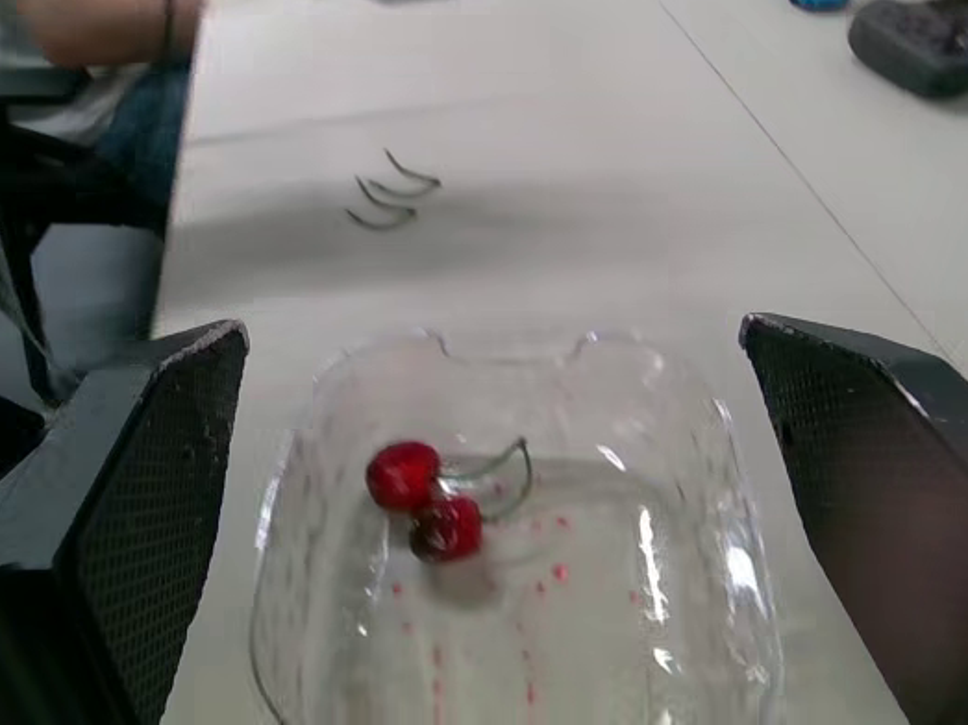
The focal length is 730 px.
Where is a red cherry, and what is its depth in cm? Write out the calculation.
Pixel: (404, 470)
Edges: (403, 442), (403, 511)
Span in pixels = 511 - 442 = 69 px
Actual span ~ 2.8 cm
Depth = focal length * actual span / span in pixels = 730 * 2.8 / 69 = 29.6 cm
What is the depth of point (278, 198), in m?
0.46
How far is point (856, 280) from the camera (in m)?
0.38
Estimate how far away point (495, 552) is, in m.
0.30
